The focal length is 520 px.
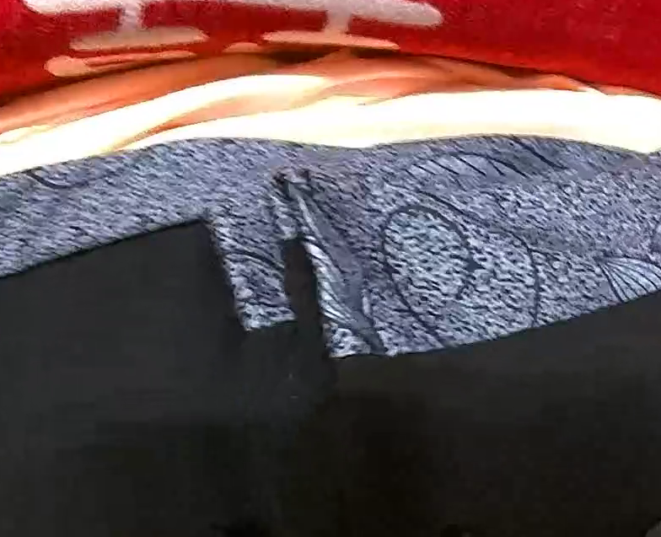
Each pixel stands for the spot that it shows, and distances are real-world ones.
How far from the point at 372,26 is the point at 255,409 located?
0.133m

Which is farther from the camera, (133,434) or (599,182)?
(599,182)

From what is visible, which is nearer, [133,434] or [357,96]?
[133,434]

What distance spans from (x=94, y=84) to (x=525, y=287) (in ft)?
0.579

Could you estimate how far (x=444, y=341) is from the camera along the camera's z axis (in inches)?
6.21

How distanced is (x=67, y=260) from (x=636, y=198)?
212mm

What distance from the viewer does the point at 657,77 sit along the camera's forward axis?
0.198m

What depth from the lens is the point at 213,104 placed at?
0.622 ft

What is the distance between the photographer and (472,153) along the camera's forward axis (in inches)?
7.33

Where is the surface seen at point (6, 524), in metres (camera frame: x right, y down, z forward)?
(-0.095, 0.067, 0.116)

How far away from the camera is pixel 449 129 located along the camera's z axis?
0.669 feet

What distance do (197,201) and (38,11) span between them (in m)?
0.086

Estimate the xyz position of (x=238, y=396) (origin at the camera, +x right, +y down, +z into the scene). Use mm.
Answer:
(-26, 35, 142)

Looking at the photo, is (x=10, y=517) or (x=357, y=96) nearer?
(x=10, y=517)

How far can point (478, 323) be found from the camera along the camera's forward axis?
0.161 meters

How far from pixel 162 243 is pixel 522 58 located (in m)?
0.154

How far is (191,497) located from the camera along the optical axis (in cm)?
12.5

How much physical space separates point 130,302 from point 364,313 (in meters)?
0.072

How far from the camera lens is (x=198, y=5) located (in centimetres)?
14.8

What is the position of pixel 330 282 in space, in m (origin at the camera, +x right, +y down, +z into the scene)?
(0.000, 0.004, 0.154)

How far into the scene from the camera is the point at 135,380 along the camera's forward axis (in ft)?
0.466
